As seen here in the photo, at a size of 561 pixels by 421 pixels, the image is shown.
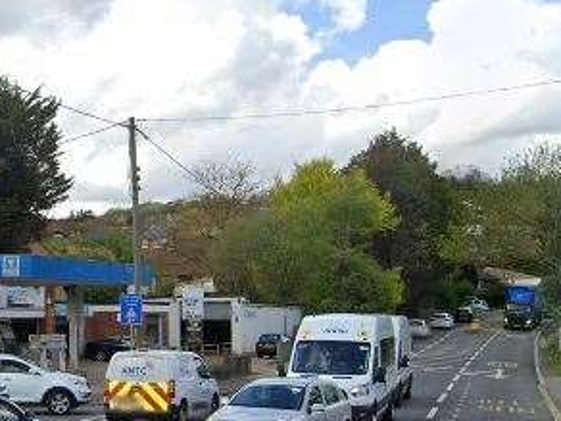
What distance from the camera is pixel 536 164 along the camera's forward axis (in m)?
73.9

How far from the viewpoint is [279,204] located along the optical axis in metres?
77.2

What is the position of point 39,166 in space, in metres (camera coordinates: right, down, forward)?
(-13.16, -2.41, 68.34)

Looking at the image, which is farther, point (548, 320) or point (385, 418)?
point (548, 320)

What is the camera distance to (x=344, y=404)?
24.0 m

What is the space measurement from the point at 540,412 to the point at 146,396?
1314cm

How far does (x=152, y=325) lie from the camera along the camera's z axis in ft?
227

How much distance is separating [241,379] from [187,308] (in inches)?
338

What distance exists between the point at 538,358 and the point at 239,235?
17.2m

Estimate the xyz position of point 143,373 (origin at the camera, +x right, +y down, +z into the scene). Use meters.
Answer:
(-2.95, 3.51, 27.07)

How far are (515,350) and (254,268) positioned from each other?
16.6 meters

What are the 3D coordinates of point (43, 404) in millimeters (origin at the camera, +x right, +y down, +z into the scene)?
(-6098, 4988, 32259)

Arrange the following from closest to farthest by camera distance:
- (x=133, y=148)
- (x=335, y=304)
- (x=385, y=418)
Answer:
(x=385, y=418) → (x=133, y=148) → (x=335, y=304)

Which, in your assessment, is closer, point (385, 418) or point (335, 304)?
point (385, 418)

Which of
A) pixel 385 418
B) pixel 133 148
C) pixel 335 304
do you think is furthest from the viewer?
pixel 335 304

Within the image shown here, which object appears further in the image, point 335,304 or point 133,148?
point 335,304

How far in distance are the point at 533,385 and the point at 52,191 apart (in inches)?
1284

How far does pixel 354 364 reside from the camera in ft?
93.2

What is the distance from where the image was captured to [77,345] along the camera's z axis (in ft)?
174

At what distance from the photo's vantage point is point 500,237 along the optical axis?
2990 inches

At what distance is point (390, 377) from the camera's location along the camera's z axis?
30.9 meters

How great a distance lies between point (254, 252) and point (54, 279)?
75.7 feet

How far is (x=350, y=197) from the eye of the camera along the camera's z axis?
74.4m
